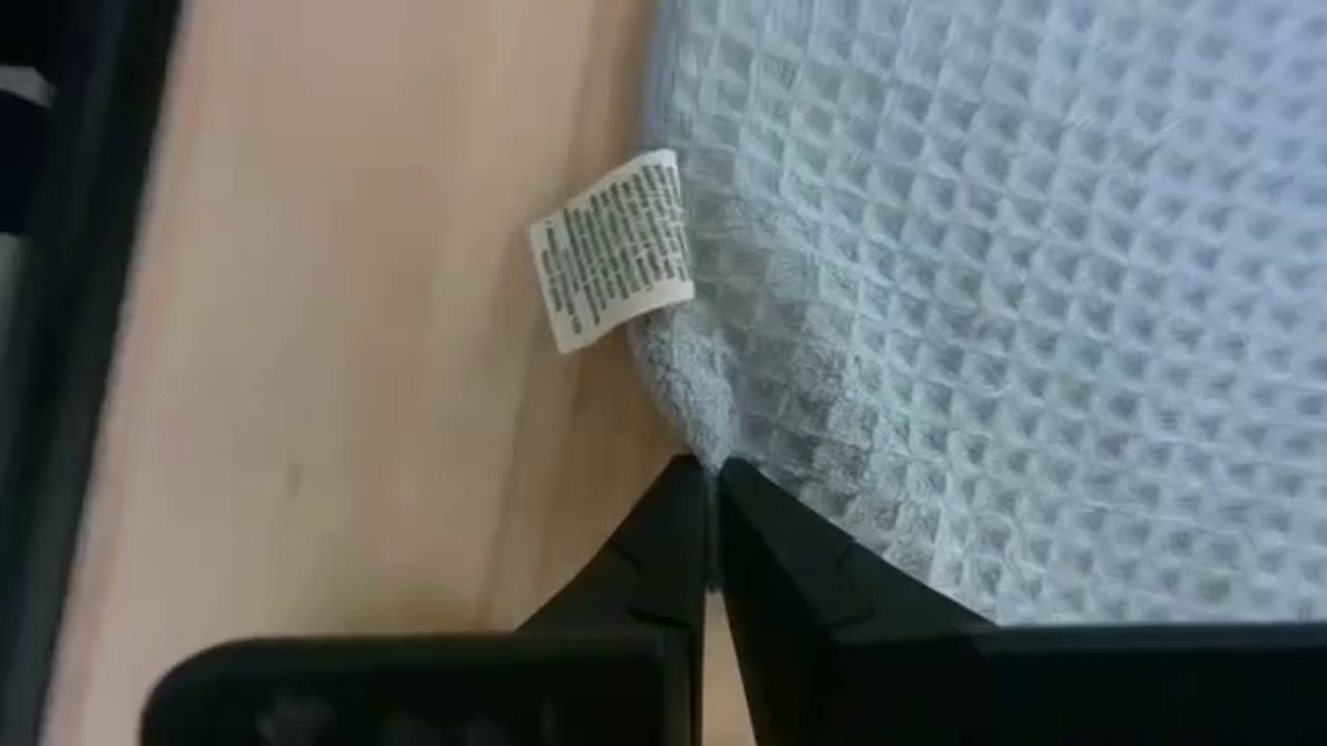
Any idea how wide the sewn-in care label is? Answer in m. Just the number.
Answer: 0.026
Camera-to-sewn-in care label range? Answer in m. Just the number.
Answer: 0.106
